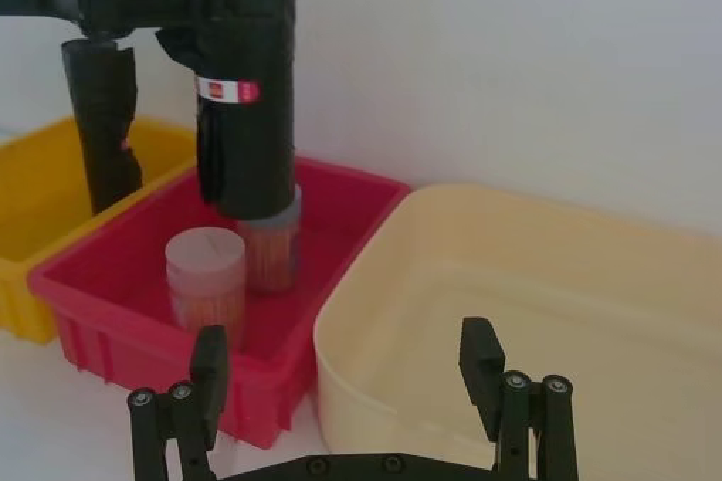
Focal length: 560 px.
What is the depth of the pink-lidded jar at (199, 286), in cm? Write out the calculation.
Real span ≈ 4.6 cm
Endpoints: (169, 286), (244, 286)
Span in the image = 244 - 169 = 75 px
Distance = focal length * real span / span in the image = 560 * 4.6 / 75 = 34.3 cm
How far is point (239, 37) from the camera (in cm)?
27.0
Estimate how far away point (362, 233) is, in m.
0.51
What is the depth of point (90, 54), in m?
0.41
